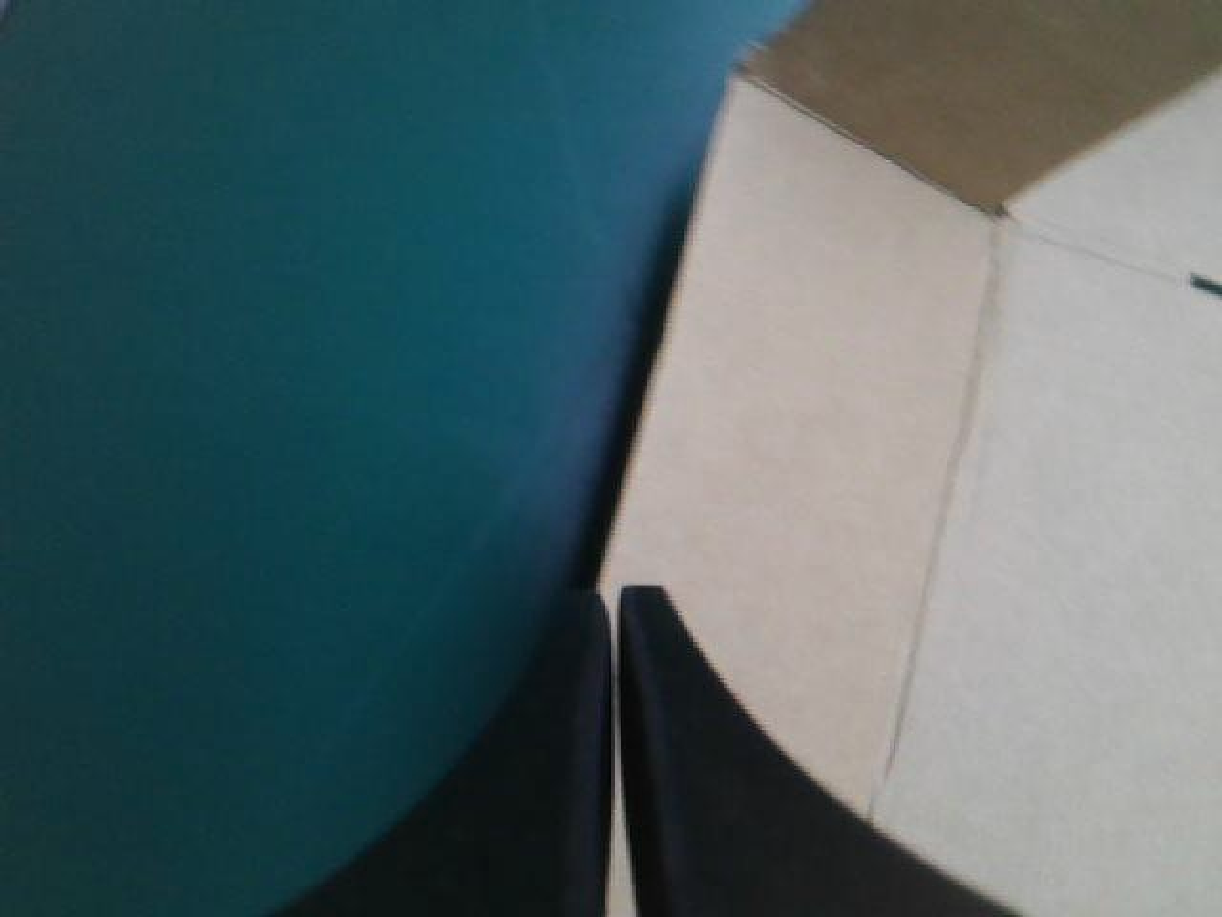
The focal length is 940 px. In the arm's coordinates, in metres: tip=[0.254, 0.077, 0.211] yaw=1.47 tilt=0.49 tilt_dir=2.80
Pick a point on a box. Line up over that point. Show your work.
Box: at (955, 480)
Going straight down, the gripper lands at: (544, 580)
Offset right in the image: about 0.119 m
Offset up in the image: about 0.026 m
Image right, in the arm's axes = (cos(yaw), sin(yaw)) = (cos(1.47), sin(1.47)) = (0.101, 0.995)
Image up, in the arm's axes = (-sin(yaw), cos(yaw)) = (-0.995, 0.101)
Move = offset right * image right + offset up * image up = 0.119 * (0.101, 0.995) + 0.026 * (-0.995, 0.101) = (-0.014, 0.121) m
New position = tip + move = (0.254, 0.077) + (-0.014, 0.121) = (0.240, 0.198) m
Distance to move = sqrt((-0.014)^2 + 0.121^2) = 0.122 m
Lined up to begin with (within 0.02 m)? 0.122 >= 0.02, so no
